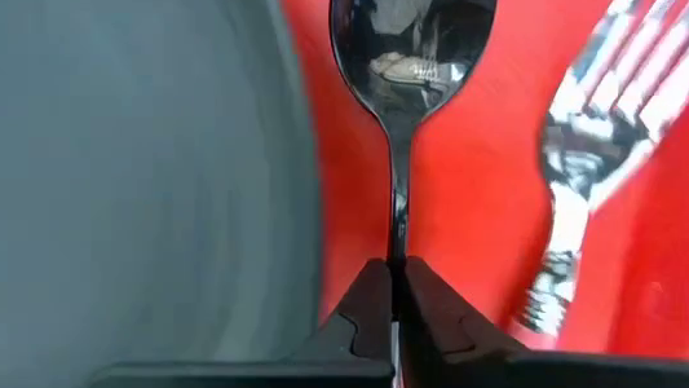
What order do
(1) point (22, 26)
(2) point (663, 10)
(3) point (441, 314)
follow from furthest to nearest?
(1) point (22, 26) → (2) point (663, 10) → (3) point (441, 314)

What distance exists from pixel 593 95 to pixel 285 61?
0.081 metres

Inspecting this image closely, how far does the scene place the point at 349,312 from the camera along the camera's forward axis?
7.4 cm

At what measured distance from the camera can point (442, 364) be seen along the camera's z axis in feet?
0.199

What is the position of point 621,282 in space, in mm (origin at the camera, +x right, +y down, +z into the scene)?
(76, 24, 114)

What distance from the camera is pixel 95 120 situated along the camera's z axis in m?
0.125

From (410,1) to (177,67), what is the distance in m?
0.066

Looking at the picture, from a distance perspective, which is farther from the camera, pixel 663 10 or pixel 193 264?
pixel 193 264

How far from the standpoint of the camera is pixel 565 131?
0.357ft

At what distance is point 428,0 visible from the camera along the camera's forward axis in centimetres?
9.8

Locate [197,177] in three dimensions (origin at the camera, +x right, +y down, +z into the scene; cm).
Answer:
(-4.4, -0.5, 12.5)

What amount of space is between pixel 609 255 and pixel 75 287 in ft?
0.542

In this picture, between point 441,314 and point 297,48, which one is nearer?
point 441,314

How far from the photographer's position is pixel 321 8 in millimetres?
111

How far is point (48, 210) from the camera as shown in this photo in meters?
0.133

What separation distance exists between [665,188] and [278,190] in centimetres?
10.4

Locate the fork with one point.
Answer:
(597, 127)

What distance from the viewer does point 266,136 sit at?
0.392 ft

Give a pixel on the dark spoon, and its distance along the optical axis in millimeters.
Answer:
[415,36], 99 millimeters
